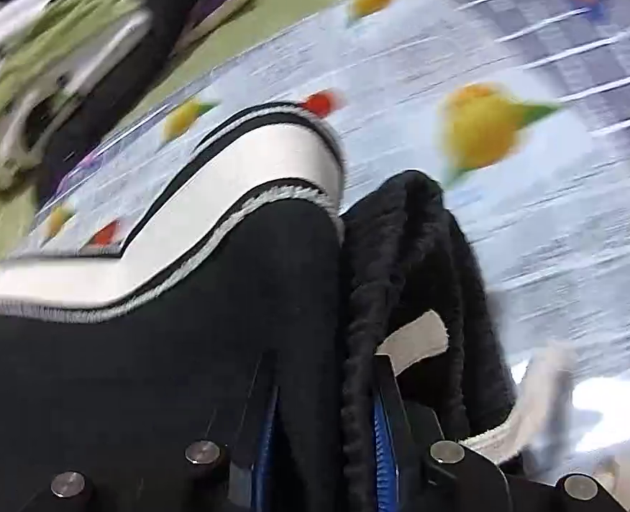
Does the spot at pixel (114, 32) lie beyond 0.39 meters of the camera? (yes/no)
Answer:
Yes
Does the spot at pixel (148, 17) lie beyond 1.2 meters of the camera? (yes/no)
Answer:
No
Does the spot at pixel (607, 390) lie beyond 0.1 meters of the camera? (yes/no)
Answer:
Yes
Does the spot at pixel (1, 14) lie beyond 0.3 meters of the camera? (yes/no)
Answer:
Yes
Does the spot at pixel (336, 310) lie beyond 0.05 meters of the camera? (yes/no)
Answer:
Yes
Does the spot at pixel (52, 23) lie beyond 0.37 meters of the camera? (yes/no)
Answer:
Yes
